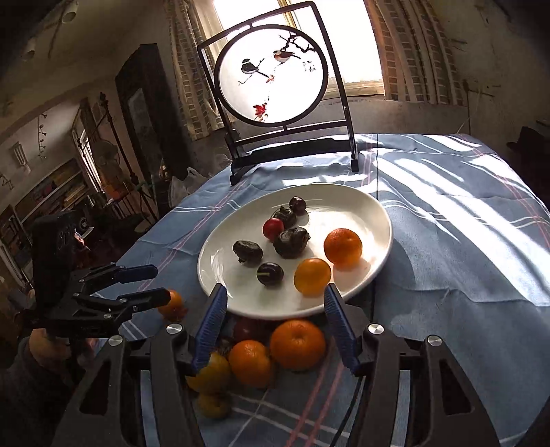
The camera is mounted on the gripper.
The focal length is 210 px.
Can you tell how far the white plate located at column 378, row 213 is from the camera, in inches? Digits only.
10.0
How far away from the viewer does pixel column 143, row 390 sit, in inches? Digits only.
6.0
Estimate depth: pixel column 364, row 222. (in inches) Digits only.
10.9
